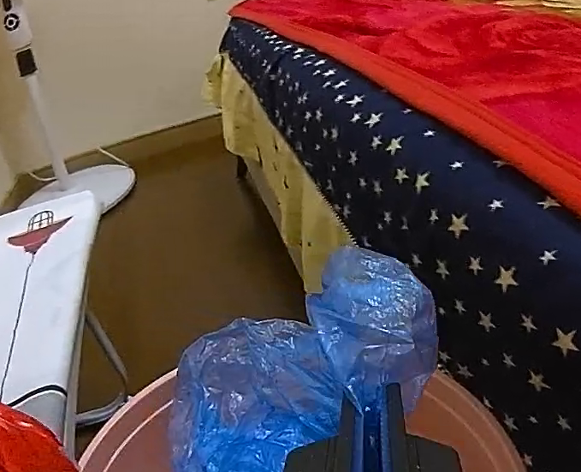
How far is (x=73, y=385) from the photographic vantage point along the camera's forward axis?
339 mm

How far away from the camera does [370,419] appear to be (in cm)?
11.0

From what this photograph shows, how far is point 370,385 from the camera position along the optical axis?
0.12 metres

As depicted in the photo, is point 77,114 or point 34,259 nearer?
point 34,259

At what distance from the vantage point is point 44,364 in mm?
338

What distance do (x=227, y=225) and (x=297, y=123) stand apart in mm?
775

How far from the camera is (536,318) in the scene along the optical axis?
0.18m

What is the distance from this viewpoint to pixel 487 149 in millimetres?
237

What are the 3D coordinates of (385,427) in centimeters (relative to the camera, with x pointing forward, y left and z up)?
(10.1, -1.9, -3.9)

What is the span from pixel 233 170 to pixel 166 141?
302 millimetres

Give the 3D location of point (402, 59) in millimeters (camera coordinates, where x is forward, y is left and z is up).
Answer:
(365, -79, 131)

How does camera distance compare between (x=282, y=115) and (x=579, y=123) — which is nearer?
(x=579, y=123)

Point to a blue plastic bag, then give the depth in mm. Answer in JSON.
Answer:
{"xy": [268, 391], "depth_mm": 134}

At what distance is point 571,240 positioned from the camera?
175 millimetres

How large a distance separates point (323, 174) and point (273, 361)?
0.29m

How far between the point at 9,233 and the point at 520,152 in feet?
1.70

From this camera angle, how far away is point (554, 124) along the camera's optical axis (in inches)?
8.91

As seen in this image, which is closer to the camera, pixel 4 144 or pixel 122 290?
pixel 122 290
